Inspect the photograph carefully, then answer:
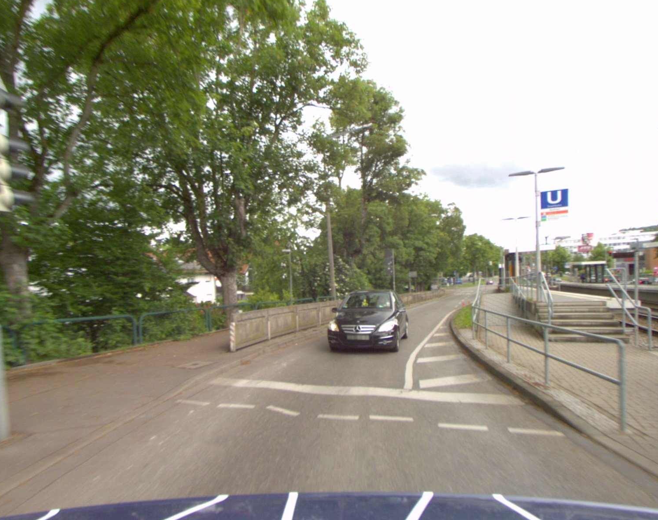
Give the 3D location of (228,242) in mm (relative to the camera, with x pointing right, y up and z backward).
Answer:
(-3827, 626, -14627)

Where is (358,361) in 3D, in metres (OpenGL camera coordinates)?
(0.62, -2.35, -9.13)

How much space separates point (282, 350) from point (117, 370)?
4331mm

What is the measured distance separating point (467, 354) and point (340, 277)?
18.5 meters

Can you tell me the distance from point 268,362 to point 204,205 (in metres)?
7.84

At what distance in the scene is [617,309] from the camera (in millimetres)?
11483

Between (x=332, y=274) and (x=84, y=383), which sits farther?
(x=332, y=274)

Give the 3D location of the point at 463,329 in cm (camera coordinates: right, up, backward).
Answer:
(458, -243, -1416)

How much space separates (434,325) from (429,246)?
3477 cm

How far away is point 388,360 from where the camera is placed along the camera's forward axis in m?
9.13

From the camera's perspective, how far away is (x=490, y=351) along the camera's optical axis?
952cm

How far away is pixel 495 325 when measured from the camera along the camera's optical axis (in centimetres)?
1413

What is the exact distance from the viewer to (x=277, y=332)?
11.7m

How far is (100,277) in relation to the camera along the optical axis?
1061cm

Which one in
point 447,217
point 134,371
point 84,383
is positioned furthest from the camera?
point 447,217

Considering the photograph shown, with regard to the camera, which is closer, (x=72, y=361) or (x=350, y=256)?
(x=72, y=361)

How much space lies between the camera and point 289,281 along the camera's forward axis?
85.4ft

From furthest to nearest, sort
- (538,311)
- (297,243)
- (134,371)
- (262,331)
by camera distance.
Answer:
(297,243)
(538,311)
(262,331)
(134,371)

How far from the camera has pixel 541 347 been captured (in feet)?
33.0

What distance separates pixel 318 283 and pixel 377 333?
17115 mm

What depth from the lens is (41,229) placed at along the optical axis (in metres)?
7.37

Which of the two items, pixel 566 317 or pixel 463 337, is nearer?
pixel 566 317

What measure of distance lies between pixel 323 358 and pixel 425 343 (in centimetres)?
402
